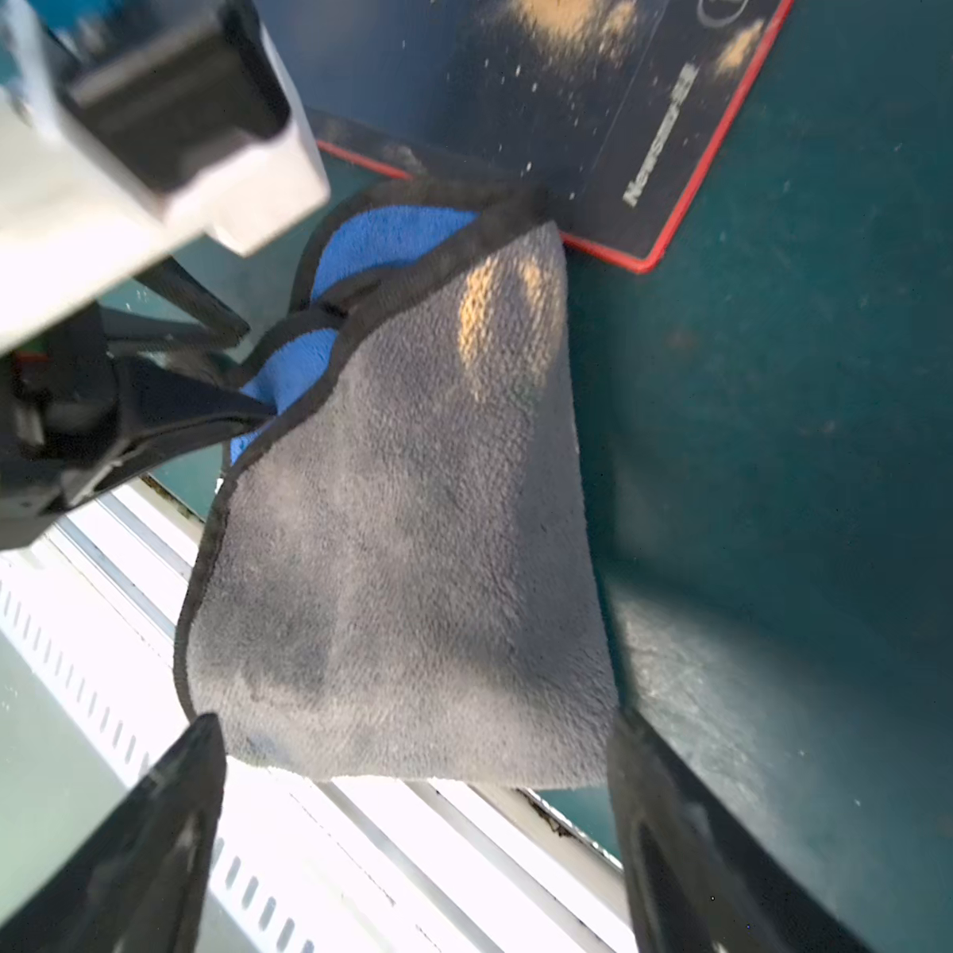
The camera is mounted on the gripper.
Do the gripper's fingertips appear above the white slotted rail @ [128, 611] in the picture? No.
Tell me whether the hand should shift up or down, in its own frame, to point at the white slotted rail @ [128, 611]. Shift down.
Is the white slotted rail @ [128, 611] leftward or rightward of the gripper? Pretty sure it's left.
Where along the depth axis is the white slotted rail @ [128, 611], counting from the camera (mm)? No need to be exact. I'd say 271 mm.
